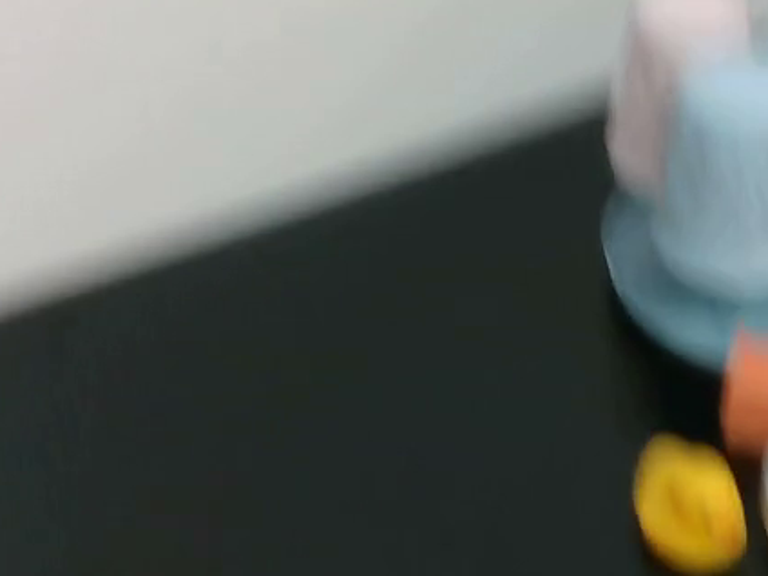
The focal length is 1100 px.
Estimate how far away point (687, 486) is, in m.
0.484
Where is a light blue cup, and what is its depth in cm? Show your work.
Pixel: (734, 236)
Opposite edges: (728, 58), (735, 299)
Size in the image = √((735 − 728)² + (299 − 58)²) = 241 px
Actual size ≈ 11.5 cm
Depth = focal length × actual size / size in the image = 1100 × 11.5 / 241 = 52.5 cm
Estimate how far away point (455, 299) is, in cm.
62.7
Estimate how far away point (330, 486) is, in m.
0.531
